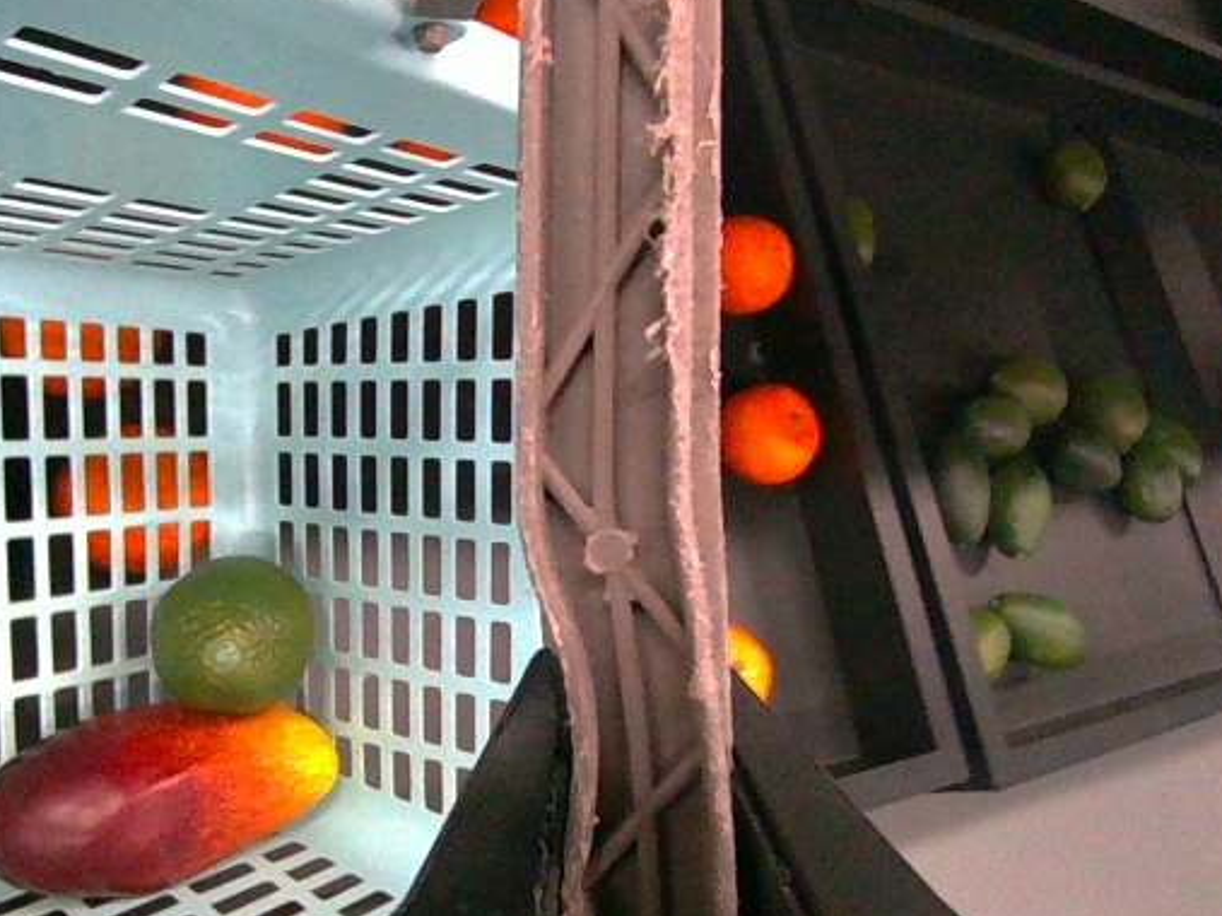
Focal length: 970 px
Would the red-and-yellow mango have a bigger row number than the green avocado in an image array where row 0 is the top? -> yes
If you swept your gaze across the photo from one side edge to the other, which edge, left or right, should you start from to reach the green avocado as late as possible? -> right
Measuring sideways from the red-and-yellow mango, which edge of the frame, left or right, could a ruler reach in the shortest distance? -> left
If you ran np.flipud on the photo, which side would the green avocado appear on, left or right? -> left
